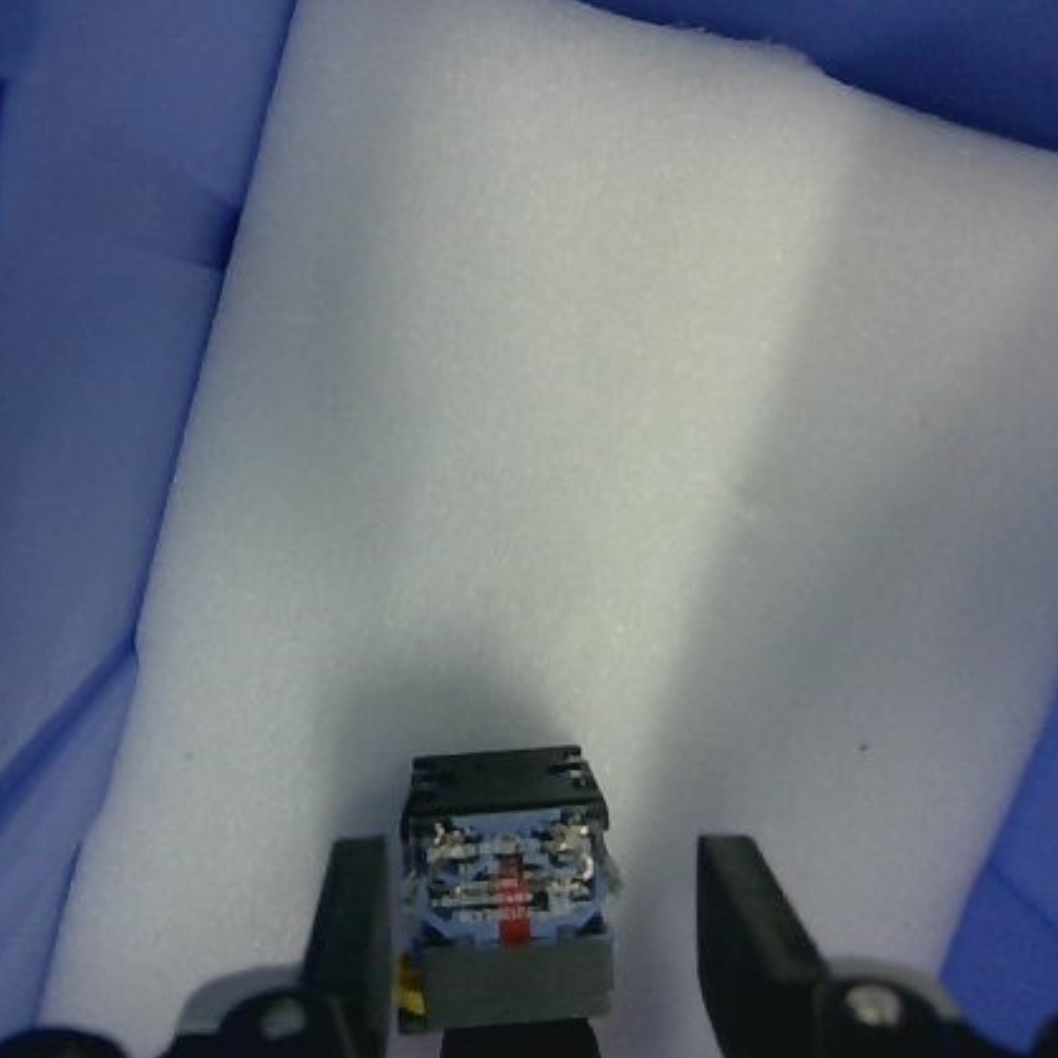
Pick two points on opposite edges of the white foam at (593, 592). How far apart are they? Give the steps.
Physical size ≈ 17.1 cm
Opposite edges: (182, 467), (1037, 728)
Apparent size = sqrt((1037 - 182)^2 + (728 - 467)^2) = 894 px
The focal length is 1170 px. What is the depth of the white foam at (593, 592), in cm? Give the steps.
Depth = focal length * physical size / apparent size = 1170 * 17.1 / 894 = 22.4 cm
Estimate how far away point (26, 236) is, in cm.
10.9
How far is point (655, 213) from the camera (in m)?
0.21
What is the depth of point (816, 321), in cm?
21.5
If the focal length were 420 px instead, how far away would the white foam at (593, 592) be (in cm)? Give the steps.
Depth = focal length * physical size / apparent size = 420 * 17.1 / 894 = 8.0 cm
